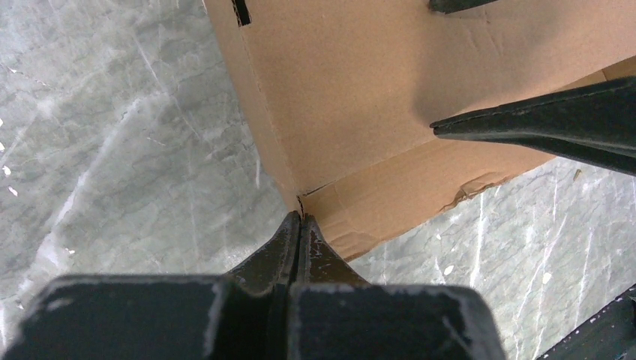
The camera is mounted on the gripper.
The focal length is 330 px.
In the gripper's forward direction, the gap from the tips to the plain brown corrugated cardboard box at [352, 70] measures 2.5 cm.
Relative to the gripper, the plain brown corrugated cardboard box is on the right.
